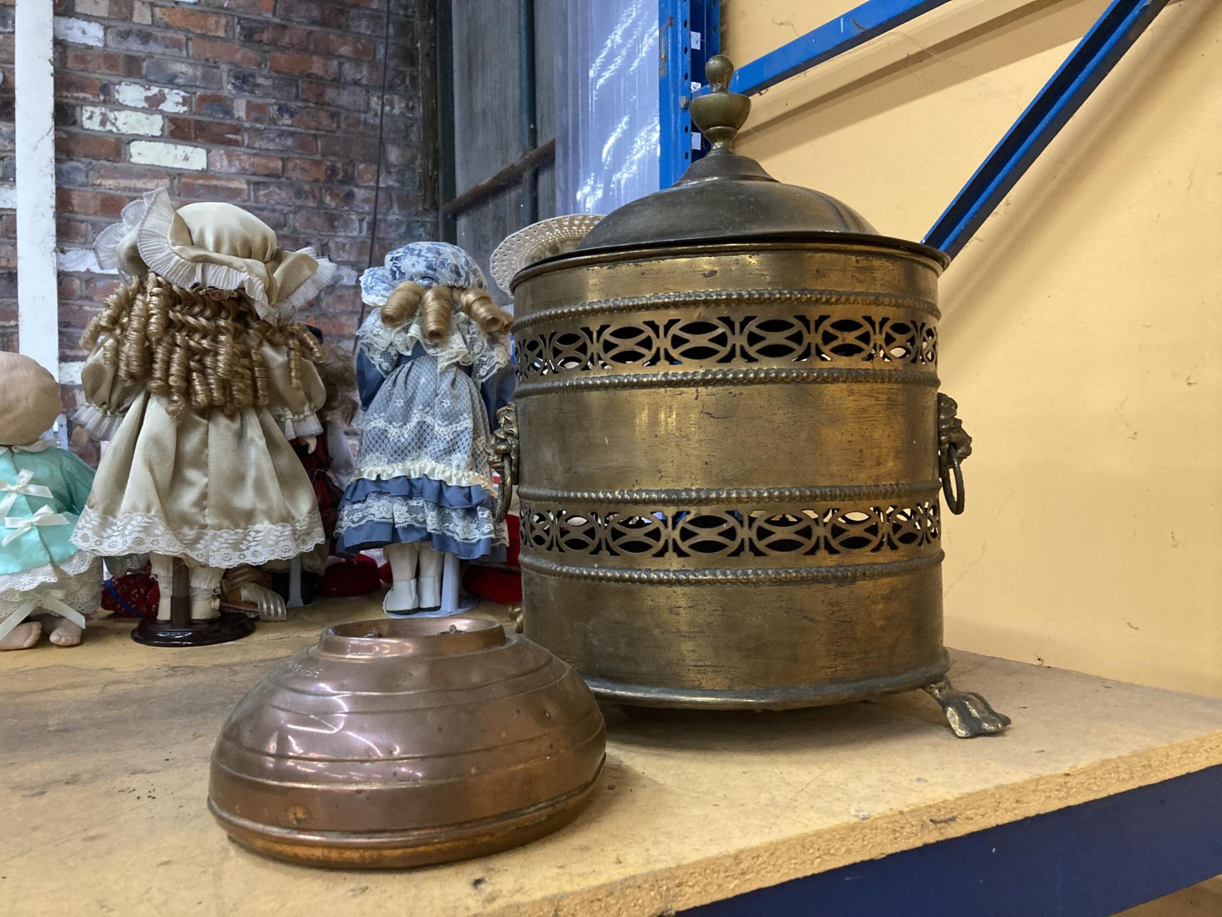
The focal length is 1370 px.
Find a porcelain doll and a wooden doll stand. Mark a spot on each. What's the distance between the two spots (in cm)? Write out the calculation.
Porcelain doll: pixel (202, 398), depth ≈ 128.5 cm
Wooden doll stand: pixel (187, 625), depth ≈ 126.9 cm
Difference across the image ≈ 21.1 cm
Depth difference = 128.5 − 126.9 = 1.6 cm
Distance = √(difference across the image² + depth difference²) = √(21.1² + 1.6²) = 21.2 cm
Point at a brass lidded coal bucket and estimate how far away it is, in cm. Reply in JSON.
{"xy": [734, 447], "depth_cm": 85.1}
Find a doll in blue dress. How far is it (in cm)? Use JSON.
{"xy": [428, 418], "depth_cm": 139.9}
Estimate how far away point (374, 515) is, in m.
1.37
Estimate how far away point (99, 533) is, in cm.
124.2
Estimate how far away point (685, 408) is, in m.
0.86
